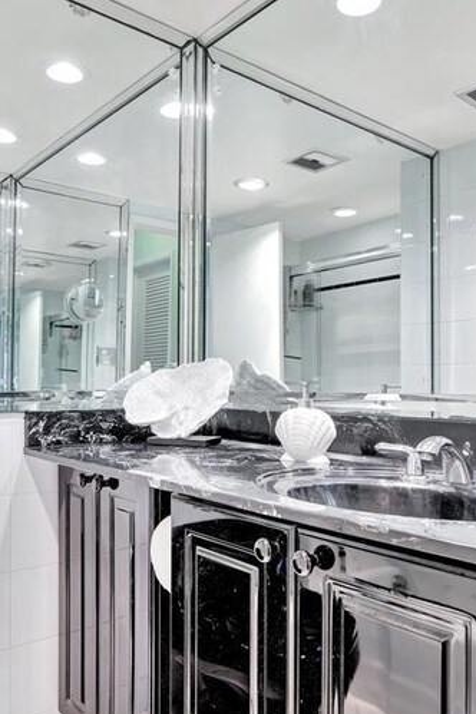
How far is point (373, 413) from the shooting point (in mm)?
1670

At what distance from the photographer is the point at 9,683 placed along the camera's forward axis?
178cm

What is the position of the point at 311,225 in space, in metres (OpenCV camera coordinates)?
(0.24, -0.42, 2.01)

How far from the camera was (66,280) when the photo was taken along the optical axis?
7.05ft

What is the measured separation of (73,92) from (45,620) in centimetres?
172

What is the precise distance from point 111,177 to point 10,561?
1.36m

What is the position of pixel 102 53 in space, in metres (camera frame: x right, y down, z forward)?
(-0.46, -1.02, 2.11)

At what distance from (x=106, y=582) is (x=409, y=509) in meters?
0.79

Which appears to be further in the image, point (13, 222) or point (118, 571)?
point (13, 222)

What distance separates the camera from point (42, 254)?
2087mm

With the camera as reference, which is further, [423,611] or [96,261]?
[96,261]

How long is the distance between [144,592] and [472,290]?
3.57 feet

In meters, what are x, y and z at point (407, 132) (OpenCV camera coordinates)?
(0.47, -0.62, 1.74)

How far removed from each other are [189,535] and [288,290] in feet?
3.50

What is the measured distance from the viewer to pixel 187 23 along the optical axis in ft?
6.86

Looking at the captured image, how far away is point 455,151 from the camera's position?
5.36ft

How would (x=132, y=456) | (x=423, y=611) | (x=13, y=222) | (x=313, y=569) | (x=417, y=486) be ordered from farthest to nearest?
(x=13, y=222), (x=132, y=456), (x=417, y=486), (x=313, y=569), (x=423, y=611)

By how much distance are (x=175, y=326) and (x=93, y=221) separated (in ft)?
1.57

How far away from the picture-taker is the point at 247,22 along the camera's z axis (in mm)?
2078

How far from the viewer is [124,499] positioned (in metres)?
1.50

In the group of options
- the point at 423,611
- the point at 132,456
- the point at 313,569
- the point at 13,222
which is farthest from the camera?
the point at 13,222

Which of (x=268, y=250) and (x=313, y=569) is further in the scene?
(x=268, y=250)

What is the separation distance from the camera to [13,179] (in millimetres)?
2015
